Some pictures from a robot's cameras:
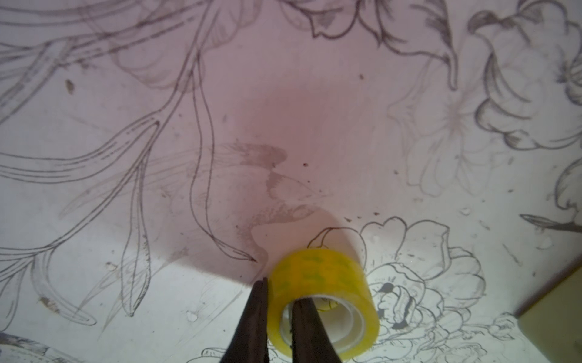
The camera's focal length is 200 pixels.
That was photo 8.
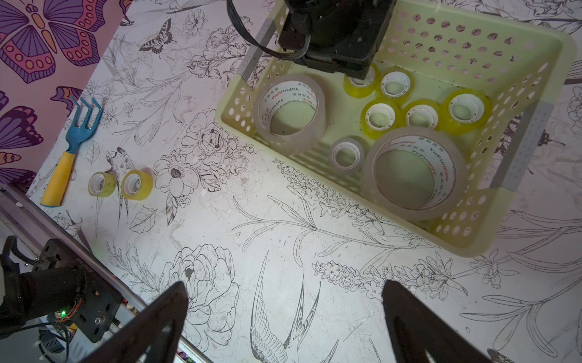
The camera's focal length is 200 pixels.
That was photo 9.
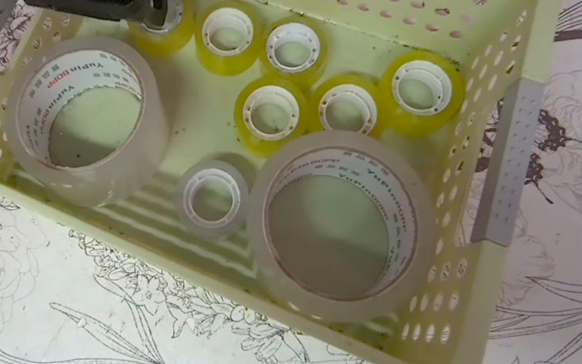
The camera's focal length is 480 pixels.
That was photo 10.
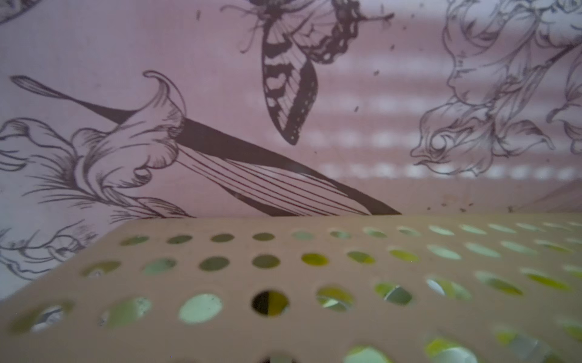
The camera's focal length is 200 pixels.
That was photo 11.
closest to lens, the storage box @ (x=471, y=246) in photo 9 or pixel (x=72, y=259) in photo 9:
the storage box @ (x=471, y=246) in photo 9
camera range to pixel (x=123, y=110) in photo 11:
3.2 inches
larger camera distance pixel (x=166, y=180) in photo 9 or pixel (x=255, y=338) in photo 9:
pixel (x=166, y=180) in photo 9
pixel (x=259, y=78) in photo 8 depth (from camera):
2.7 inches
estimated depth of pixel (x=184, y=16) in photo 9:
16.5 inches
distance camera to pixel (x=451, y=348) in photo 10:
8.9 inches
